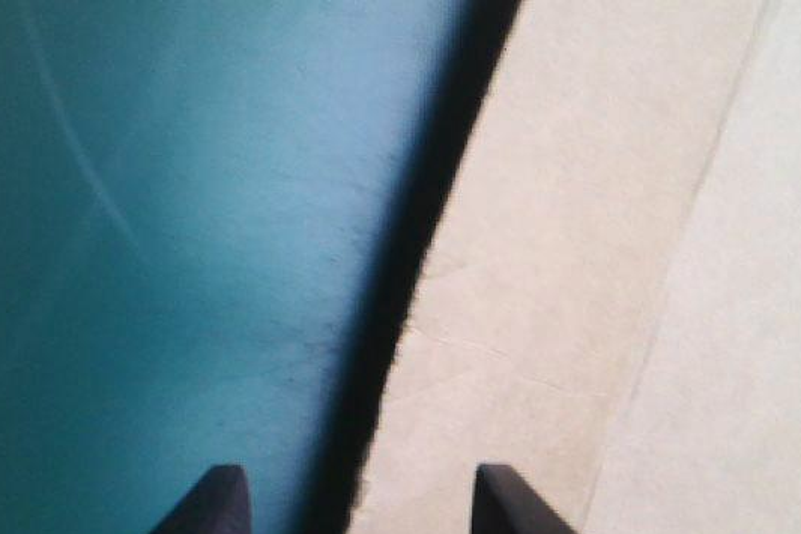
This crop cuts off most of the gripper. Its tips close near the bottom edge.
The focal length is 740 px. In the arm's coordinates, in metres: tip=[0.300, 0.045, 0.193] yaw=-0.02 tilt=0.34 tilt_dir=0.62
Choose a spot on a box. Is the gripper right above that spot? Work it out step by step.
Box: pixel (606, 301)
Going straight down, the gripper lands at: (260, 370)
Offset right in the image ≈ 0.122 m
Offset up in the image ≈ 0.014 m
Image right, in the arm's axes = (cos(yaw), sin(yaw)) = (cos(-0.02), sin(-0.02)) = (1.000, -0.020)
Image up, in the arm's axes = (-sin(yaw), cos(yaw)) = (0.020, 1.000)
Move = offset right * image right + offset up * image up = 0.122 * (1.000, -0.020) + 0.014 * (0.020, 1.000) = (0.122, 0.012) m
Goal = tip + move = (0.300, 0.045) + (0.122, 0.012) = (0.422, 0.057) m
Length of the move = sqrt(0.122^2 + 0.012^2) = 0.123 m
Lined up (within 0.02 m)? 0.123 >= 0.02, so no
